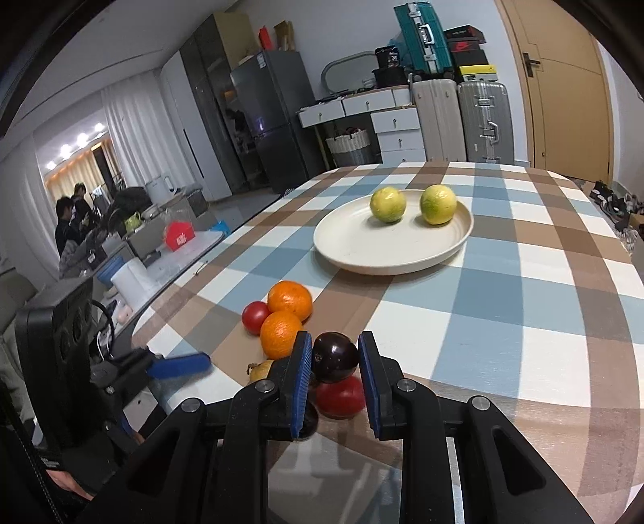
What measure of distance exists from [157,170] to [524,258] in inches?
149.57

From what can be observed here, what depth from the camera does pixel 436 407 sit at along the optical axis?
67 millimetres

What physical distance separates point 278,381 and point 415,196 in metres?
0.337

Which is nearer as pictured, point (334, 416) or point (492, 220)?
point (334, 416)

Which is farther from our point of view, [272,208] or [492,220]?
[272,208]

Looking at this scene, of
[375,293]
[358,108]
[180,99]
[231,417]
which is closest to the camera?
[231,417]

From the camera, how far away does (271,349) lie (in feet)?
0.582

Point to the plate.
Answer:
(362, 258)

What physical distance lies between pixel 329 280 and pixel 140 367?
0.210m

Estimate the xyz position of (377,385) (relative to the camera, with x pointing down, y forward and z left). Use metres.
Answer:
(0.037, 0.081, -0.015)

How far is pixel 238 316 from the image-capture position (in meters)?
0.264

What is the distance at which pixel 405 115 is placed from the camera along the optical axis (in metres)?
1.387

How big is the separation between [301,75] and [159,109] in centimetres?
222.1

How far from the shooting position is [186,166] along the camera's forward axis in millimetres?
2834

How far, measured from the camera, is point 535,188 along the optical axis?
1.071ft

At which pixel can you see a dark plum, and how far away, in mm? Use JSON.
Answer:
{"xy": [334, 357], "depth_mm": 115}

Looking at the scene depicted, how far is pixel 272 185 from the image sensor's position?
237.8 centimetres

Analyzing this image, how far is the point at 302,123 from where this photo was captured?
1758 millimetres

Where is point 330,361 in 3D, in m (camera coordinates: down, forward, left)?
(0.039, 0.115, 0.002)
